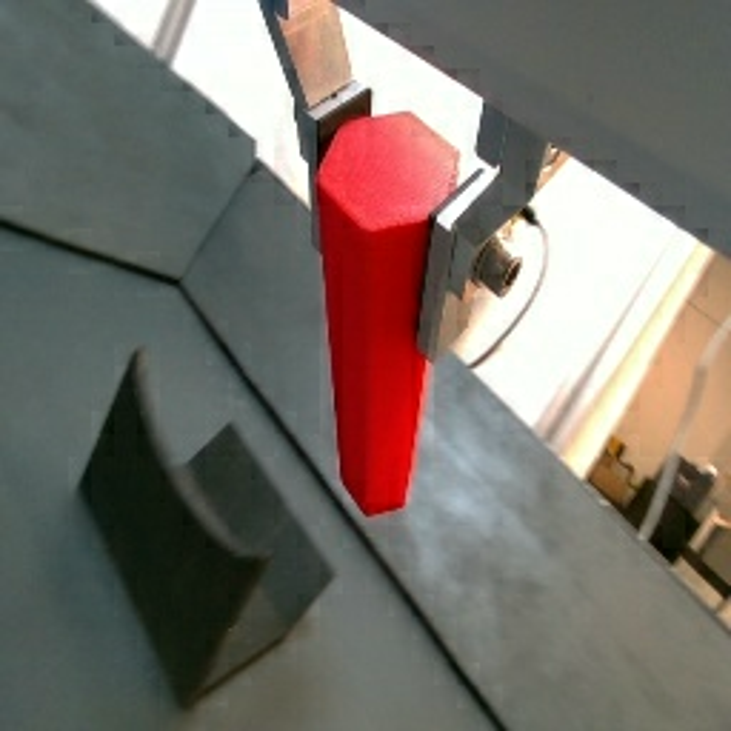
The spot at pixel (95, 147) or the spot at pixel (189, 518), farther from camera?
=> The spot at pixel (95, 147).
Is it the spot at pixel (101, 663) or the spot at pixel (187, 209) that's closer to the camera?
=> The spot at pixel (101, 663).
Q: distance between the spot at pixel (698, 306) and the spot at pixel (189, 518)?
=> 598.4 cm.
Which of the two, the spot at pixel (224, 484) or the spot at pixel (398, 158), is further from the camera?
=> The spot at pixel (224, 484).
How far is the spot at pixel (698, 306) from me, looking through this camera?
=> 481.2 cm.
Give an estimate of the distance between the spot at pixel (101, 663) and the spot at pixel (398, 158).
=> 20.8 cm.
